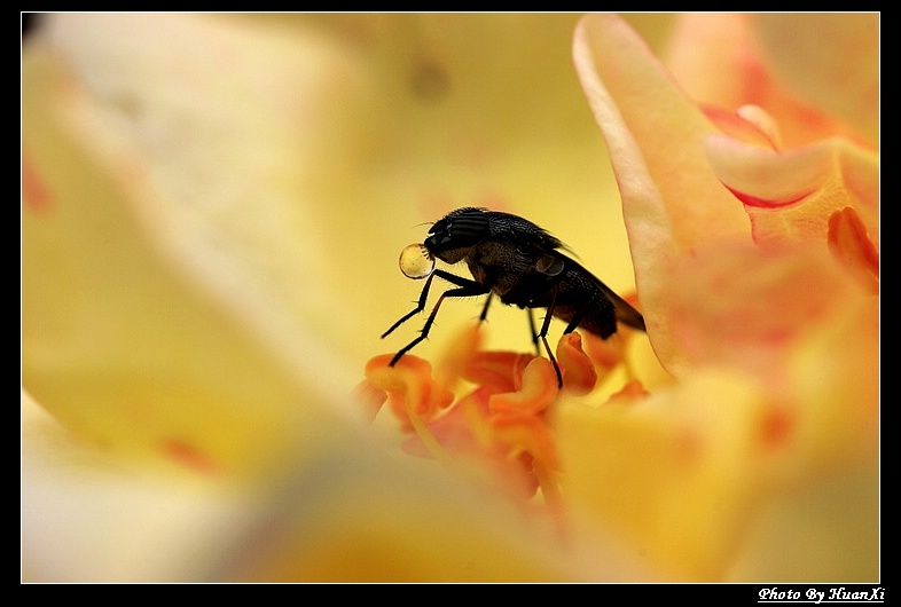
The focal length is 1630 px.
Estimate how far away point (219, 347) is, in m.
0.059
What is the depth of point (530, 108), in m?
0.067
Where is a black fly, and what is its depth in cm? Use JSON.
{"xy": [517, 276], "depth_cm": 5.9}
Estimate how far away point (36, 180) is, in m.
0.060
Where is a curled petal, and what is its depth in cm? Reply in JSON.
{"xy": [652, 163], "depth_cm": 5.2}
